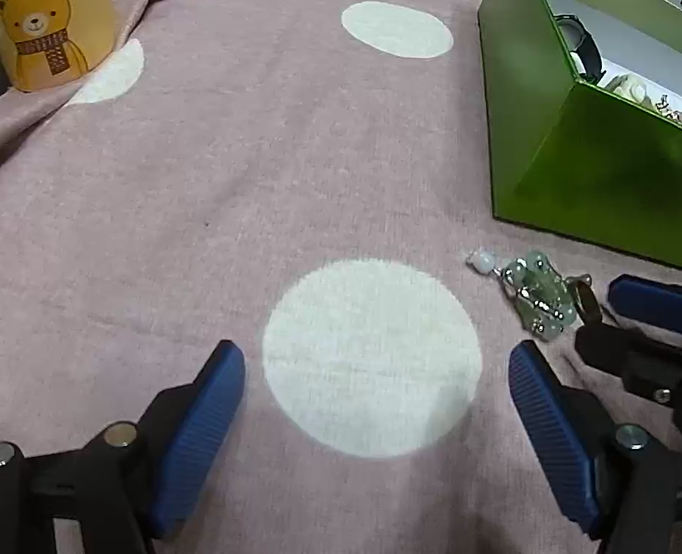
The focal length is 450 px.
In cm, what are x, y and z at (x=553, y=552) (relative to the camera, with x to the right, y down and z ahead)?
(6.6, 9.3, 11.6)

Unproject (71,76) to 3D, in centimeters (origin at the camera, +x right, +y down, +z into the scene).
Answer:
(-13.9, -9.6, 18.3)

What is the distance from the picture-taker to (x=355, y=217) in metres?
0.171

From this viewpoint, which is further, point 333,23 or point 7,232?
point 333,23

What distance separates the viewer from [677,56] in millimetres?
258

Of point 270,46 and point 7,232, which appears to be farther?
point 270,46

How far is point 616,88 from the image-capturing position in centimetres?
19.6

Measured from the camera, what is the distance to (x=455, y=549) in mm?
116

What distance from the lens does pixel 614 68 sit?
27.9 centimetres

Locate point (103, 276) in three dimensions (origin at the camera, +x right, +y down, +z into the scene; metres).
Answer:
(-0.082, 0.002, 0.141)

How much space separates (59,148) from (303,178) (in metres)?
0.107

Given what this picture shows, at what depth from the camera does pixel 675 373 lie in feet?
0.355

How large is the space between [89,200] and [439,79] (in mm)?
186

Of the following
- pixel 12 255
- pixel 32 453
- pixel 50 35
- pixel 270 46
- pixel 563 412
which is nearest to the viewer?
pixel 563 412

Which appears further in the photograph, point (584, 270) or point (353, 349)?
point (584, 270)

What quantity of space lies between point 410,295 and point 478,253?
33 millimetres

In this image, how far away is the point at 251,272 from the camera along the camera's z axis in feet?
0.499

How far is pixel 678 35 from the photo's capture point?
0.794 feet

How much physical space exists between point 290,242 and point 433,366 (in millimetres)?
66

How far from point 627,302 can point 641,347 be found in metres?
0.039

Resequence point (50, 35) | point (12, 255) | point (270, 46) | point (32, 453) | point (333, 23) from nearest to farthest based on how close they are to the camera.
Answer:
point (32, 453), point (12, 255), point (50, 35), point (270, 46), point (333, 23)

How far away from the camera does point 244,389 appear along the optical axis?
0.132 metres

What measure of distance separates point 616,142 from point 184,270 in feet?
0.516
